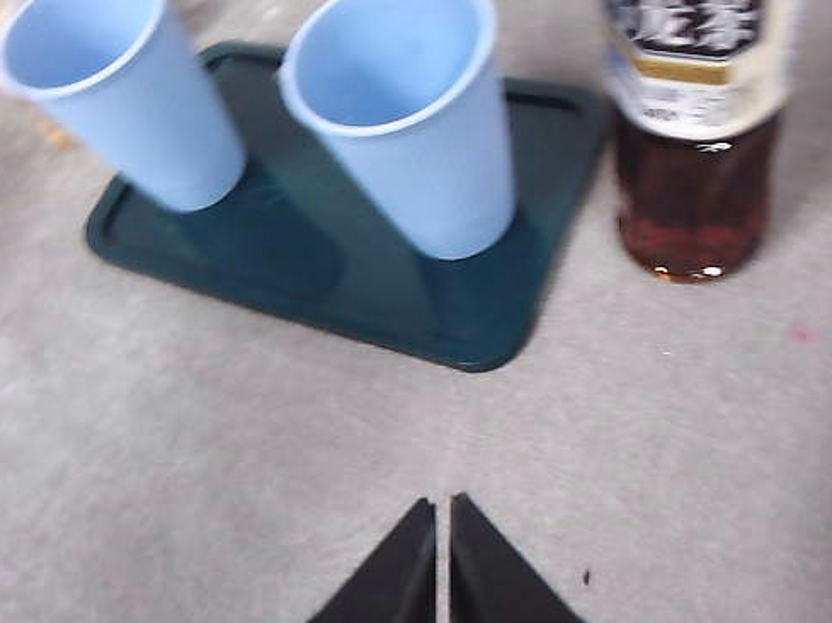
end-effector offset to the bottle near (700, 7) (cm; positive means right and up and forward) = [+6.8, +8.0, +11.8]
end effector advance needed to reach the tray near (295, 245) (cm) = 27.8
the tray near (295, 245) lateral side relative to the gripper = left
